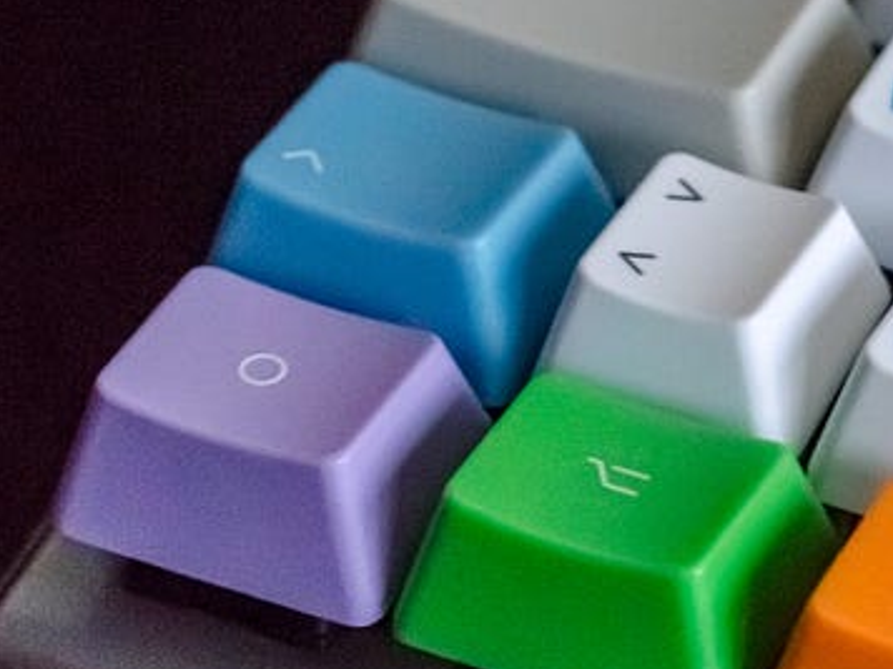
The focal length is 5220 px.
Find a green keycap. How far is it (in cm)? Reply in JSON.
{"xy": [618, 560], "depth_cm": 29.8}
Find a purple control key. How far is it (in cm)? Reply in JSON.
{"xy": [269, 449], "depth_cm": 30.4}
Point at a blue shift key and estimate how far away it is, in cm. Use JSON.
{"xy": [420, 216], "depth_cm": 31.7}
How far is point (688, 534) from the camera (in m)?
0.30
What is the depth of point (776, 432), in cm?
31.3
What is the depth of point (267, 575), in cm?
30.7
